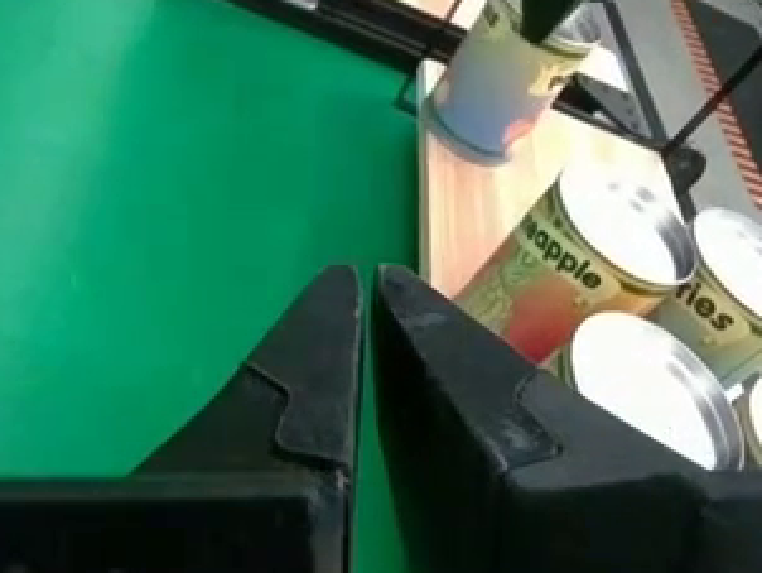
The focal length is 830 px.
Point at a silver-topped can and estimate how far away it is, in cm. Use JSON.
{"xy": [505, 74], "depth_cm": 48.1}
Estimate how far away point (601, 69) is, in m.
0.72
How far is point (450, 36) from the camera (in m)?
0.66
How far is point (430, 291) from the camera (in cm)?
9.7
